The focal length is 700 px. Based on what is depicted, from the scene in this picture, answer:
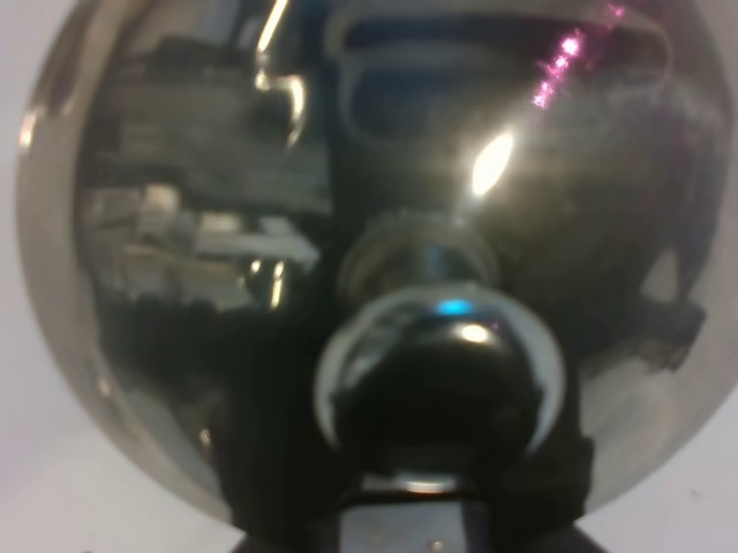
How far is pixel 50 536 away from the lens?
19.5 cm

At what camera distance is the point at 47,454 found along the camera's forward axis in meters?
0.184

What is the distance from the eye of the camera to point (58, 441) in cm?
18.5

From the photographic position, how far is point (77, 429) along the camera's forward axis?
0.618ft

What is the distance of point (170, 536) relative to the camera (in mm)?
234

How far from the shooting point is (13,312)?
6.41 inches
